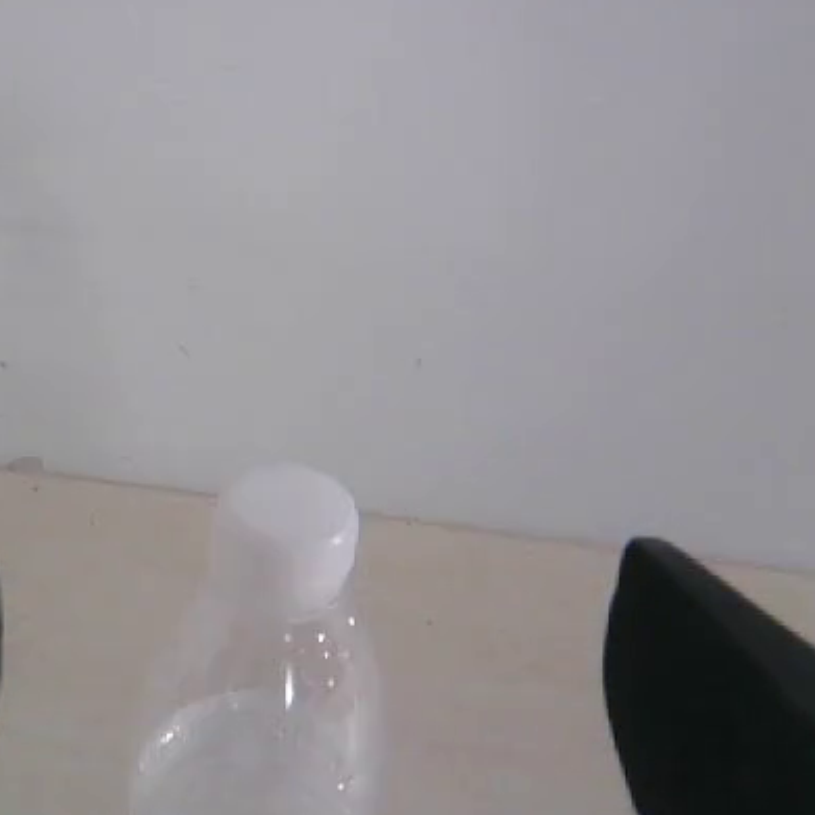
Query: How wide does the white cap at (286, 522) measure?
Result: Roughly 0.032 m
